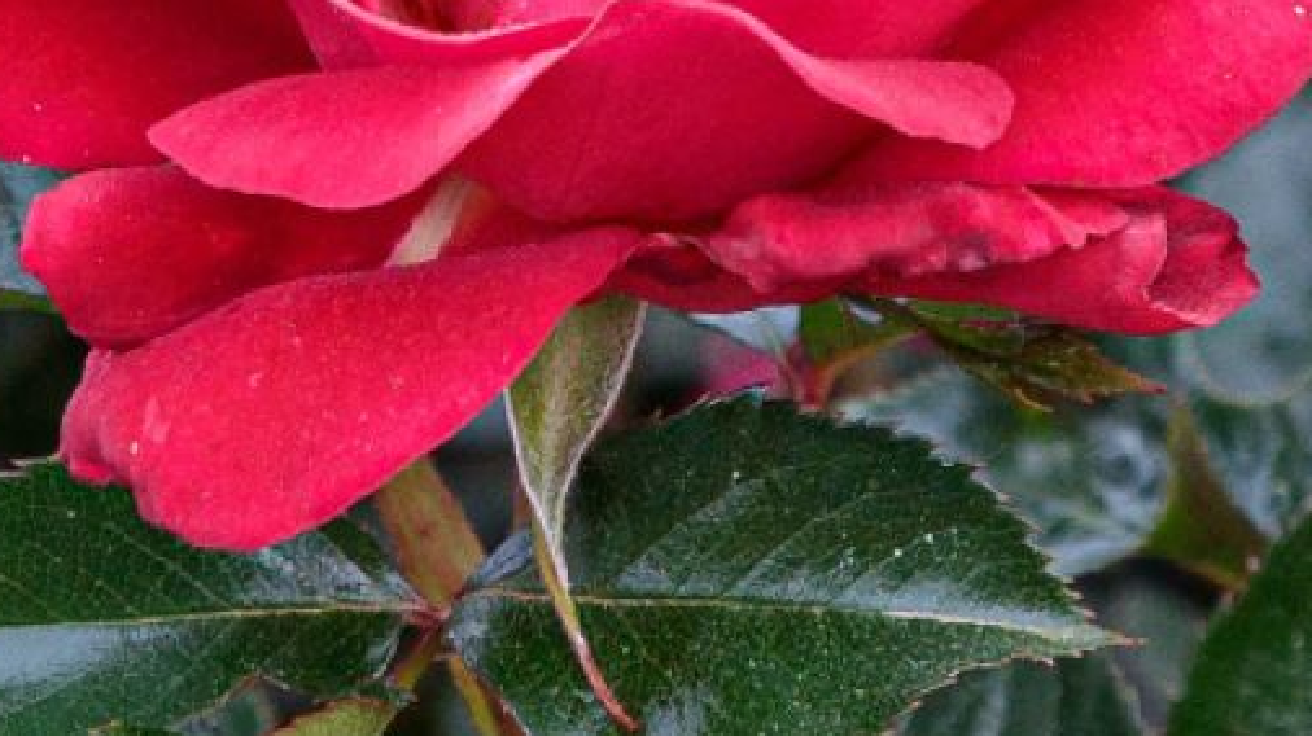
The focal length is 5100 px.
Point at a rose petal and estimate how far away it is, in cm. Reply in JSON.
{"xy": [320, 384], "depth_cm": 26.2}
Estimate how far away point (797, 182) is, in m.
0.276
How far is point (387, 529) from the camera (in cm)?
29.8
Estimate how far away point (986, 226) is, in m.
0.264
